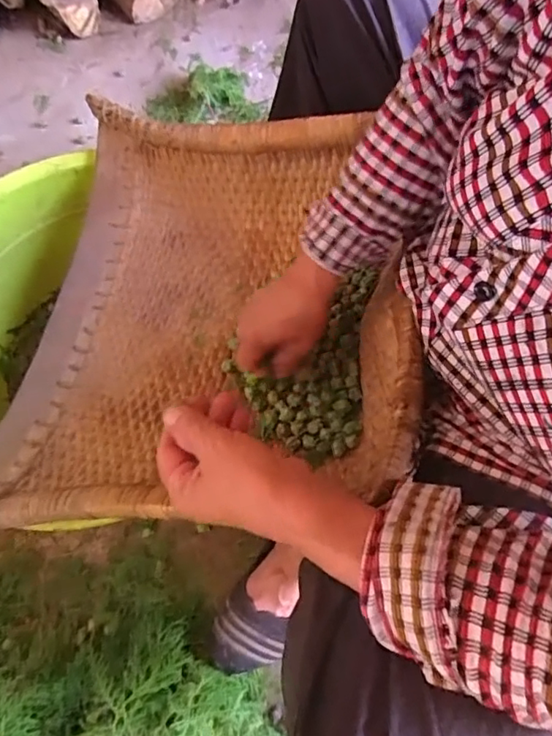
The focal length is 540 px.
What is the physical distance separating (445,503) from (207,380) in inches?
12.04

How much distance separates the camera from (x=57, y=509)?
455 mm

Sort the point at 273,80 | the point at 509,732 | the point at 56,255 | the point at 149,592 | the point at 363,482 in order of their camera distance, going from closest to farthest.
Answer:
the point at 509,732, the point at 363,482, the point at 149,592, the point at 56,255, the point at 273,80

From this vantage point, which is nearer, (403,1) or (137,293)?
(403,1)

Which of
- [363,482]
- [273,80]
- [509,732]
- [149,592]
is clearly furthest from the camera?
[273,80]

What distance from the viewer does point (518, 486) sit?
370mm

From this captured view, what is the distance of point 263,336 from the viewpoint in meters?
0.448

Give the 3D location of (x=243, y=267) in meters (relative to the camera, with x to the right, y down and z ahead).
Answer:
(-0.036, -0.120, 0.609)

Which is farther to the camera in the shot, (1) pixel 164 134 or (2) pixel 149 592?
(2) pixel 149 592

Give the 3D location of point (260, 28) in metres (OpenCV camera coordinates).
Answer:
(-0.030, -0.693, 1.021)

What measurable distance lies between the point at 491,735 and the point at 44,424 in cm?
46.4

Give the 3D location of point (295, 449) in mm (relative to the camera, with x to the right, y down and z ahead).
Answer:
(20, 71, 509)

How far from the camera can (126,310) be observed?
2.029 ft

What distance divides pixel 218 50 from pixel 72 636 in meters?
1.000

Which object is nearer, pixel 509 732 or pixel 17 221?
pixel 509 732

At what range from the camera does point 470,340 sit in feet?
1.070

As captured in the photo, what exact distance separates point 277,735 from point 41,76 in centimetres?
113.7

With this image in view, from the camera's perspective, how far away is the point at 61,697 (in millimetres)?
627

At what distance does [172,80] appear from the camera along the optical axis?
0.985 metres

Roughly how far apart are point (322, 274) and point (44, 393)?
0.346 meters

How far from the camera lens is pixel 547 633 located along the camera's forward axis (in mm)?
269

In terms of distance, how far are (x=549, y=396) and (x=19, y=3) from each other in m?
1.261

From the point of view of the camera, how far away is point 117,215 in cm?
65.0
